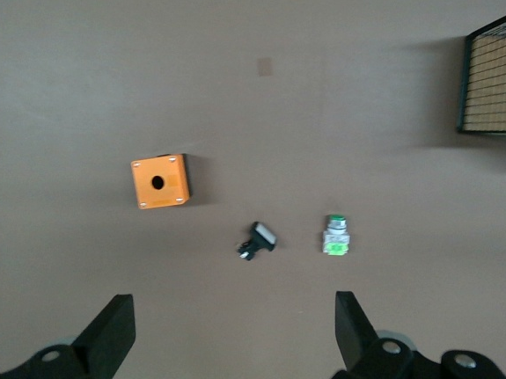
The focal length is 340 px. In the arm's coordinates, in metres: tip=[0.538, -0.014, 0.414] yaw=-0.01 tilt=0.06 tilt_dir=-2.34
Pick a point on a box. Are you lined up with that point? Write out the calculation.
Box: at (159, 181)
Where the gripper would land: (263, 175)
Error right in the picture ≈ -0.159 m
Error up in the picture ≈ 0.001 m
Picture right, in the arm's axes = (cos(yaw), sin(yaw)) = (cos(-0.01), sin(-0.01)) = (1.000, -0.010)
Picture up, in the arm's axes = (-sin(yaw), cos(yaw)) = (0.010, 1.000)
Move = error right × picture right + error up × picture up = -0.159 × (1.000, -0.010) + 0.001 × (0.010, 1.000) = (-0.159, 0.003) m
New position = tip + move = (0.538, -0.014) + (-0.159, 0.003) = (0.379, -0.011) m
Distance to move = √((-0.159)² + 0.003²) = 0.159 m
Lined up (within 0.02 m)? 0.159 ≥ 0.02, so no
